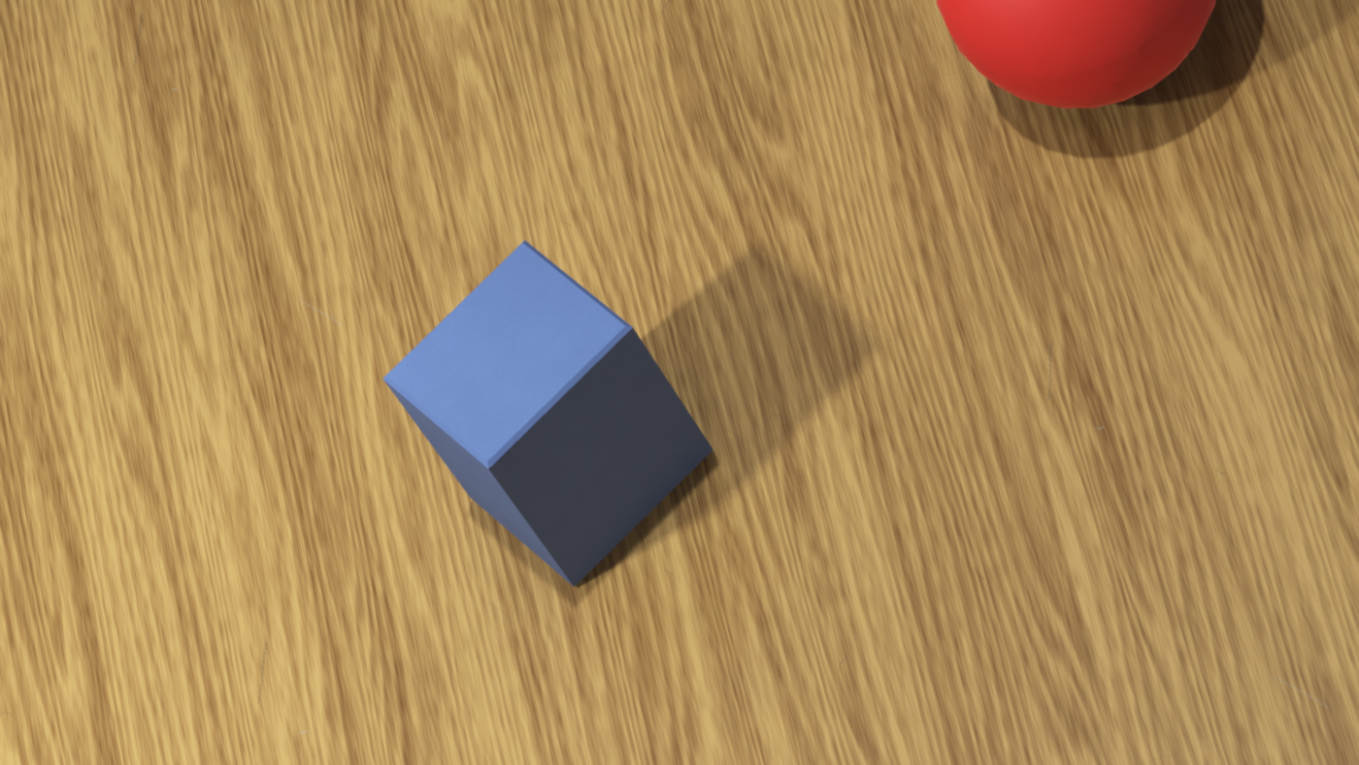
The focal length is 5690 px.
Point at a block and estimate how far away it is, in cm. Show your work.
Position in the image: (549, 413)
Edge pixels: (452, 311), (649, 512)
Size in the image = sqrt((649 - 452)^2 + (512 - 311)^2) = 281 px
True size ≈ 8.5 cm
Depth = focal length * true size / size in the image = 5690 * 8.5 / 281 = 172.1 cm
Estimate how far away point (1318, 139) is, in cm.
165.3
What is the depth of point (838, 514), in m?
1.642
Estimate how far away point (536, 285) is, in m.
1.630
